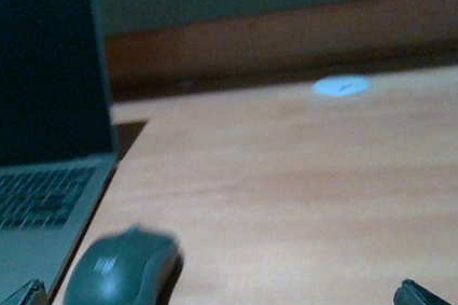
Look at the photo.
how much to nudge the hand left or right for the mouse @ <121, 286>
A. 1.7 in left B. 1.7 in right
A.
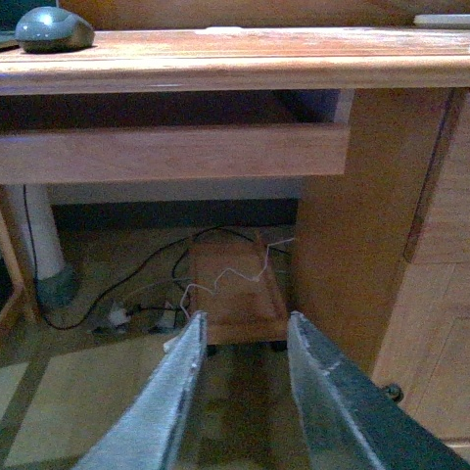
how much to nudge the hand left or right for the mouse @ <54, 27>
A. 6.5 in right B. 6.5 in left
B.
